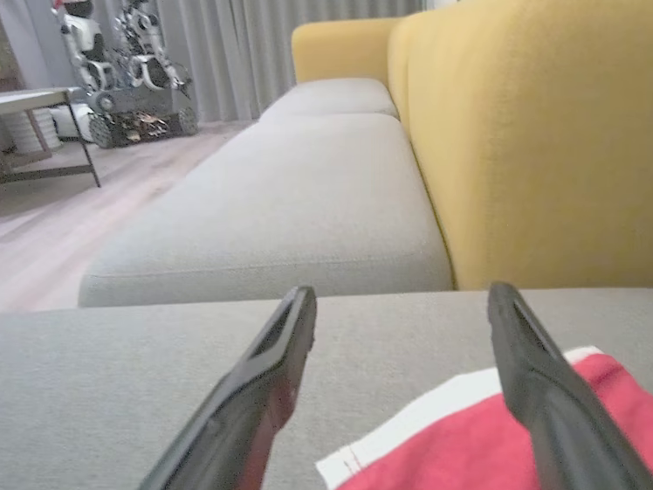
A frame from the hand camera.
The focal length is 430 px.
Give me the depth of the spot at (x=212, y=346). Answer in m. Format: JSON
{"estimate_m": 0.399}
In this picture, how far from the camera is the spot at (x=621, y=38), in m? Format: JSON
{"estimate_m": 0.411}
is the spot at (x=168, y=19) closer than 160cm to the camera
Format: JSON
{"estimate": false}
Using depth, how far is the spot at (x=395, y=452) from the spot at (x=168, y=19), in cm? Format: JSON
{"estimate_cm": 406.2}
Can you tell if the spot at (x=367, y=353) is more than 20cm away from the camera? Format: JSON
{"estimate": true}
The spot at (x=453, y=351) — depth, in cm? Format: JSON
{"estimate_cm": 34.4}
